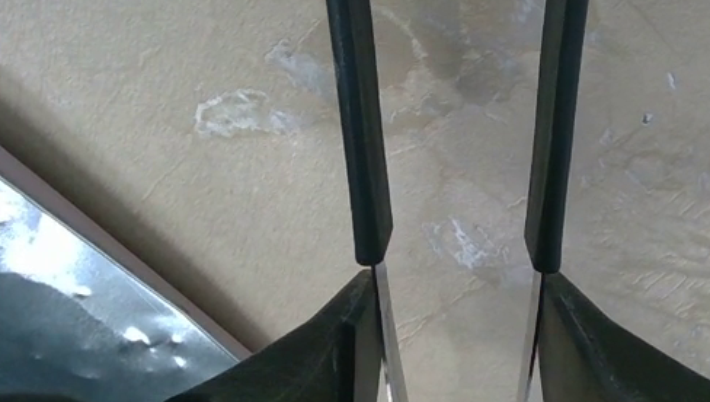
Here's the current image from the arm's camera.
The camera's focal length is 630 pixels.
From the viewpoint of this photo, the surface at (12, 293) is 0.204 meters away.
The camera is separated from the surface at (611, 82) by 0.179 meters.
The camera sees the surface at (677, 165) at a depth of 0.192 meters.
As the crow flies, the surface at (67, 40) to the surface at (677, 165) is 0.179 meters.
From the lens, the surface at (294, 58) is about 0.177 meters away.
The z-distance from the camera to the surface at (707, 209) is 0.199 meters.
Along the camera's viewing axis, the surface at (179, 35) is 0.175 meters out.
